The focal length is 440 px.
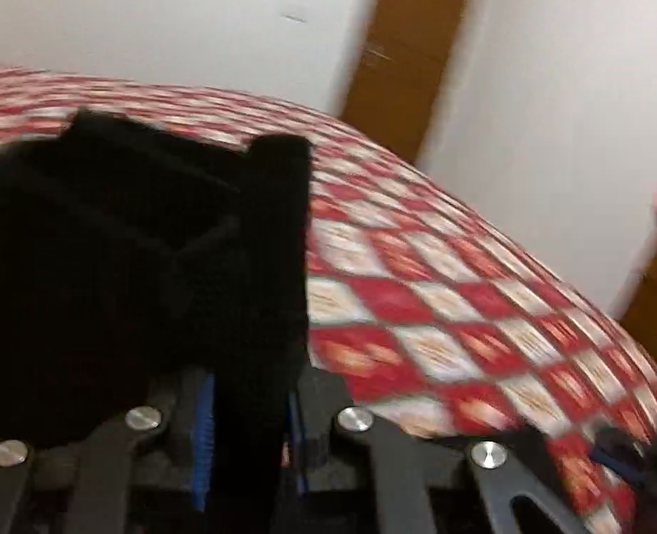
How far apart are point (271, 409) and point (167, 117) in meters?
1.004

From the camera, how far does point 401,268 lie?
629 millimetres

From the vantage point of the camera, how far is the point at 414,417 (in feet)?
1.189

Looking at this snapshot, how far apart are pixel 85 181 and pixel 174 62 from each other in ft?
7.349

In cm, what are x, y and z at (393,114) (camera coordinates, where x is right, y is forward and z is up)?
(46.8, 282.7, 101.6)

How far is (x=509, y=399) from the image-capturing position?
0.437m

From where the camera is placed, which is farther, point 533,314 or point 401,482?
point 533,314

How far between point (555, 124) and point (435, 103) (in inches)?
37.05

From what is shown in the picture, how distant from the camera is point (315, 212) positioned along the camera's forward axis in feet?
2.263

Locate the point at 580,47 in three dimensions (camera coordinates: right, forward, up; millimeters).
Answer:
(1607, 2101, 1243)

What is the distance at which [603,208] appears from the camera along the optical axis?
6.810 feet

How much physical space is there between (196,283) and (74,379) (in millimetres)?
48

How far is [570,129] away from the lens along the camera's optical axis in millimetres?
2222

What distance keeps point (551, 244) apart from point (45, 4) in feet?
9.878

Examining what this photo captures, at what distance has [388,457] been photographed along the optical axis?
0.074 metres

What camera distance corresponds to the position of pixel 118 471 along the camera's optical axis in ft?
0.207

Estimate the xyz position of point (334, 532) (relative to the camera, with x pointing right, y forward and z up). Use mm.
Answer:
(11, 237, -165)

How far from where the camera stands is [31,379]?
105mm

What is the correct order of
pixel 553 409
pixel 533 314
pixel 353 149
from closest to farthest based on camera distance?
1. pixel 553 409
2. pixel 533 314
3. pixel 353 149

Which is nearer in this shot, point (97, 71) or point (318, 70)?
point (97, 71)

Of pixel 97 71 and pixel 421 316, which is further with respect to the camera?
pixel 97 71

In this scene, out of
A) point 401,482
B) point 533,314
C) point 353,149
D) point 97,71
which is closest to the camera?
point 401,482

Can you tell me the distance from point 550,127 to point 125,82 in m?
2.324
